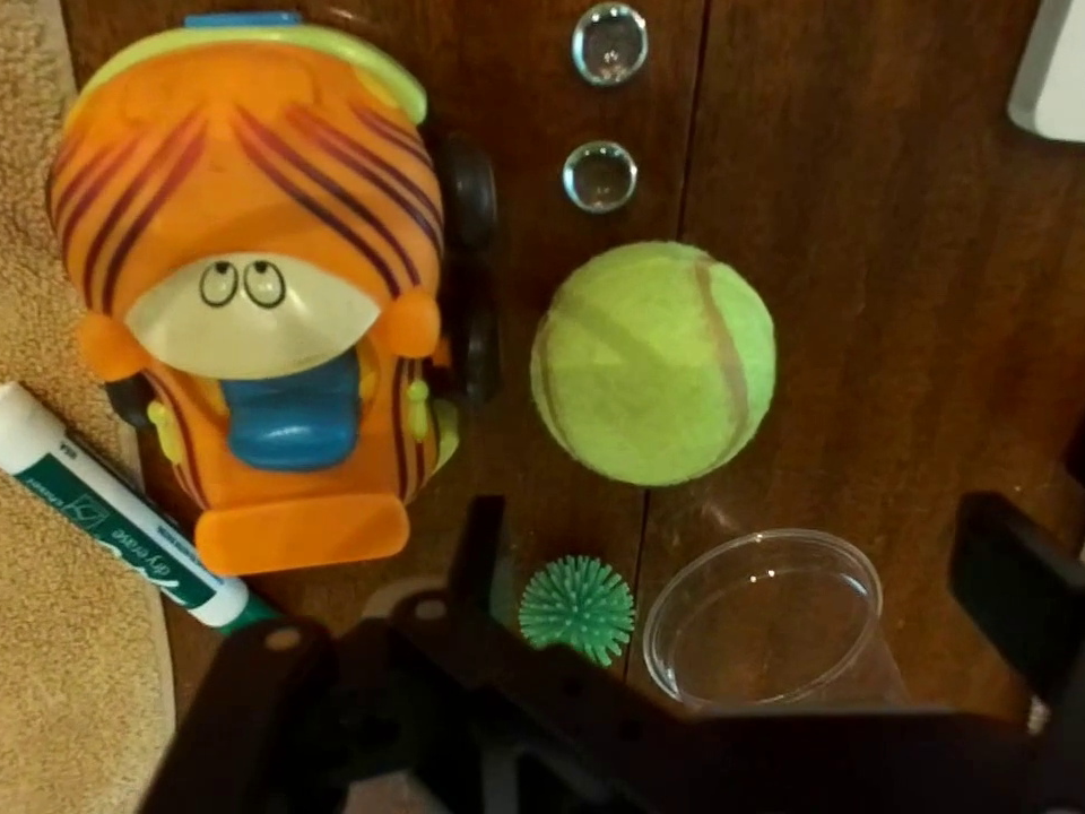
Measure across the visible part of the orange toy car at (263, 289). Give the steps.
Physical span ≈ 7.0 cm
Edge pixels: (86, 313), (444, 266)
Apparent span = √((444 − 86)² + (313 − 266)²) = 361 px
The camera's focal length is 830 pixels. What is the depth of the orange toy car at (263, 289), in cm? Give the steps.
Distance from the camera = focal length × physical span ÷ apparent span = 830 × 7.0 ÷ 361 = 16.1 cm
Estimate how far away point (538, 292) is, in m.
0.23
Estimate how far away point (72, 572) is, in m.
0.25
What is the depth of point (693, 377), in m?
0.19
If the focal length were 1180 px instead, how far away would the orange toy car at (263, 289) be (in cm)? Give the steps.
Distance from the camera = focal length × physical span ÷ apparent span = 1180 × 7.0 ÷ 361 = 22.9 cm
